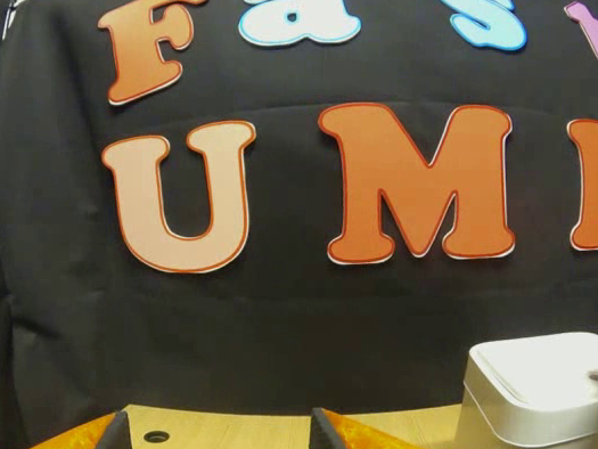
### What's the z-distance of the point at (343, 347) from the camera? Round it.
The distance from the camera to the point at (343, 347) is 28in.

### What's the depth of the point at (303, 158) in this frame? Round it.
The camera is separated from the point at (303, 158) by 27in.

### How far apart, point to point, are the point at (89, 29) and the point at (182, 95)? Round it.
The 3D distance between the point at (89, 29) and the point at (182, 95) comes to 14in.

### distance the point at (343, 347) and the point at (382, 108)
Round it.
Measured in 3D, the distance from the point at (343, 347) to the point at (382, 108) is 21in.

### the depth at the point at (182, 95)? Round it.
The camera depth at the point at (182, 95) is 27in.

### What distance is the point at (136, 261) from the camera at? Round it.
Seen from the camera, the point at (136, 261) lies at a depth of 27in.

